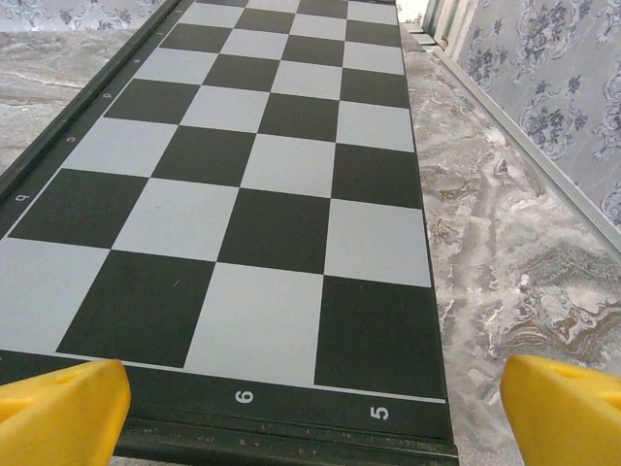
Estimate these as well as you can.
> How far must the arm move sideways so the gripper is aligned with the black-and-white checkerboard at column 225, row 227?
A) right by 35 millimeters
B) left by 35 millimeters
B) left by 35 millimeters
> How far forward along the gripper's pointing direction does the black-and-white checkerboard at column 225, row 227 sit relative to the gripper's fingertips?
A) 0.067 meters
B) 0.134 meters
A) 0.067 meters
